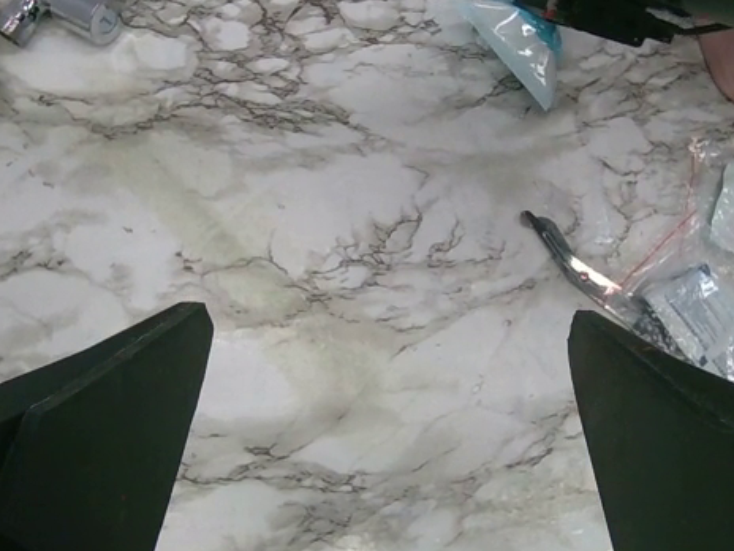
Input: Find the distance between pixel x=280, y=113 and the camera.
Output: Around 39.3 cm.
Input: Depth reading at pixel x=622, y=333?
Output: Around 12.1 cm.
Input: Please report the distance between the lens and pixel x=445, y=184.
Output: Around 39.2 cm.
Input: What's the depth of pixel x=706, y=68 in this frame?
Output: Around 41.8 cm.
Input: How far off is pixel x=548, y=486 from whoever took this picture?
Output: Around 36.5 cm.
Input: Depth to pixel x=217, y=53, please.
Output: Around 39.7 cm.
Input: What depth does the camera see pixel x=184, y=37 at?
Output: Around 39.7 cm.
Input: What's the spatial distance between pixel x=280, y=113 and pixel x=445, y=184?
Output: Around 11.4 cm.
